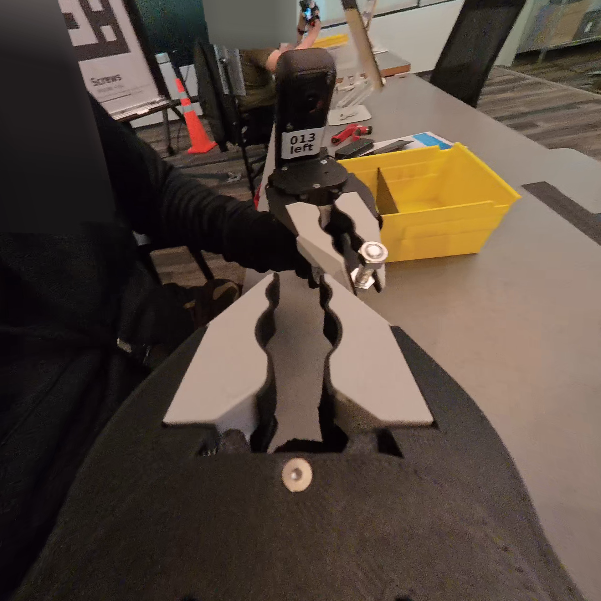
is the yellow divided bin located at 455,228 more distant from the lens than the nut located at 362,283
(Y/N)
Y.
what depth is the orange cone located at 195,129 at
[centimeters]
307.9 centimeters.
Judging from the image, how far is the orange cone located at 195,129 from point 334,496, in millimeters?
3920 millimeters.
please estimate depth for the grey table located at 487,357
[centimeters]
30.5 centimeters.
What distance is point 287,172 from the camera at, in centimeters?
24.0 centimeters.
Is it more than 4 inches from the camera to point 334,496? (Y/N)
N.
